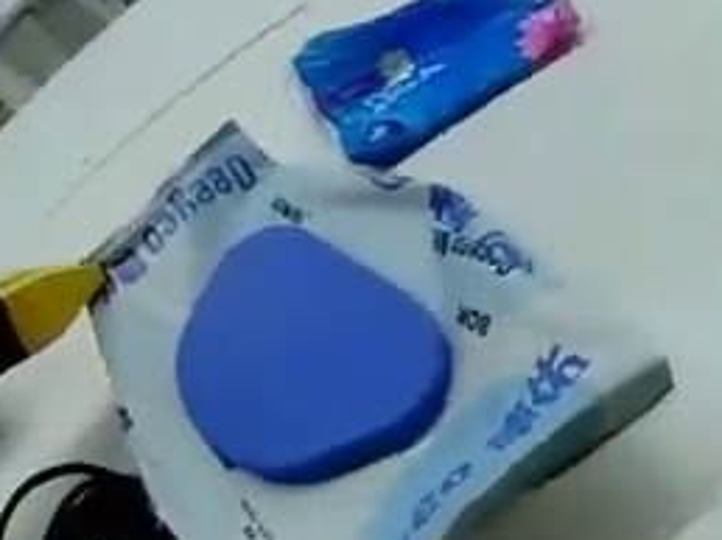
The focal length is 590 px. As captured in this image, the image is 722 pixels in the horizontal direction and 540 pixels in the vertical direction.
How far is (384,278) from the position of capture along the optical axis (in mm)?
175

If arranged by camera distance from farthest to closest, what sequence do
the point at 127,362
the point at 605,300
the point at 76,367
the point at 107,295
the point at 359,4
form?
the point at 359,4
the point at 76,367
the point at 107,295
the point at 127,362
the point at 605,300

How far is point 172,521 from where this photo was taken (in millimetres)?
150

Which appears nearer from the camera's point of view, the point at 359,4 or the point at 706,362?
the point at 706,362

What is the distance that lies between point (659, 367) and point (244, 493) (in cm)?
10.9

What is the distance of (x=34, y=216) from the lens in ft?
1.629

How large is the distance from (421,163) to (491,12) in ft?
0.310

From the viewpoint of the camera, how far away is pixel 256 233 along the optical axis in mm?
222

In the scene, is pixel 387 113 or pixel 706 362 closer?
pixel 706 362

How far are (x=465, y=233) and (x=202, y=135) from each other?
0.895 ft

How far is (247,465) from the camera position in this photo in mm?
151

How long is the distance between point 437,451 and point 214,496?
0.066m

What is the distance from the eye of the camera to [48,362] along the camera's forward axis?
322 millimetres

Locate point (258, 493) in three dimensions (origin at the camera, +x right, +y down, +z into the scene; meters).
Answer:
(-0.028, 0.059, 0.148)

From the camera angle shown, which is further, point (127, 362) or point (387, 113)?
point (387, 113)

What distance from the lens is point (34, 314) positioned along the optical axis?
0.661 ft

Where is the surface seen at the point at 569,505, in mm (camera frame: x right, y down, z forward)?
(55, 62, 140)

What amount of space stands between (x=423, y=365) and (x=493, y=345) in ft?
0.060

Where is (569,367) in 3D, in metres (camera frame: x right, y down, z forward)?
(0.045, 0.021, 0.120)

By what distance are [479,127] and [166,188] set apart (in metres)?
0.137

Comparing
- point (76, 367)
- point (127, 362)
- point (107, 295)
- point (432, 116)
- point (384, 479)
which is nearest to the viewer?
point (384, 479)

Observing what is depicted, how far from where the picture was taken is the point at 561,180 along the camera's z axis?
208 mm

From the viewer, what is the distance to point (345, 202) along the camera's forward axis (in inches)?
7.97
